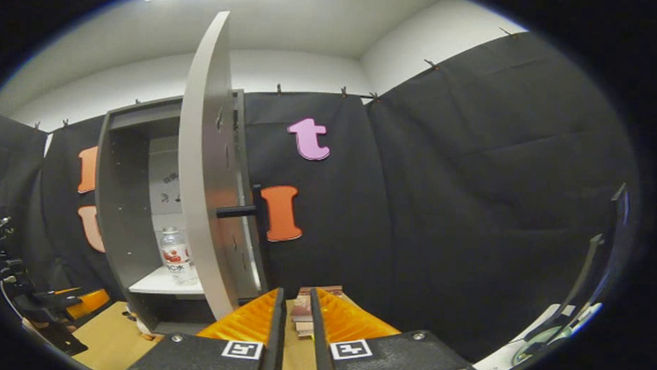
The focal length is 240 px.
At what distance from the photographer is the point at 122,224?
0.428 m

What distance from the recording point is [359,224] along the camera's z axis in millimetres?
1104

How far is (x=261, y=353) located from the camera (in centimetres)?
5.6

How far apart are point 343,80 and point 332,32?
61.5 cm

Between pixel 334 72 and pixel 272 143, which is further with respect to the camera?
pixel 334 72

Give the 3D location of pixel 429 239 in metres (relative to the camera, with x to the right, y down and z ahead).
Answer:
(0.479, 0.272, 0.961)

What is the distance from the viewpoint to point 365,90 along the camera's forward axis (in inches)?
86.24

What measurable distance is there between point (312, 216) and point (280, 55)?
74.79 inches

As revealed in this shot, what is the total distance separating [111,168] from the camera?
0.387 meters

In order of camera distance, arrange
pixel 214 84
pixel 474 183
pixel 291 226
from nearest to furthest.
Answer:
pixel 214 84
pixel 474 183
pixel 291 226

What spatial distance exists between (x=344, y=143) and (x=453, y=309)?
108.3cm

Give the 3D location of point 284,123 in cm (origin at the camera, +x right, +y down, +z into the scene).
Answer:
(-21.5, -36.0, 111.2)

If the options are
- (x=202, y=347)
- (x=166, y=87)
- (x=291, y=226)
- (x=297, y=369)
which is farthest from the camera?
(x=166, y=87)

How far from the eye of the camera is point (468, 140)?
2.544 ft

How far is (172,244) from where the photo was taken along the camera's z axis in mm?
442

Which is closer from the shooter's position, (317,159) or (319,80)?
(317,159)

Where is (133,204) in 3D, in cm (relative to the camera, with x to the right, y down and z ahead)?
(-59.4, 5.5, 50.8)

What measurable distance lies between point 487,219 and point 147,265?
124.6 cm

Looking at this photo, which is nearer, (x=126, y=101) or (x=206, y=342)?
(x=206, y=342)

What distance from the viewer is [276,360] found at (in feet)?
0.191

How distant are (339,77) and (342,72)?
111 millimetres

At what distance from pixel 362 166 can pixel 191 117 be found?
1080 mm

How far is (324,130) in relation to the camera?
115.4 centimetres
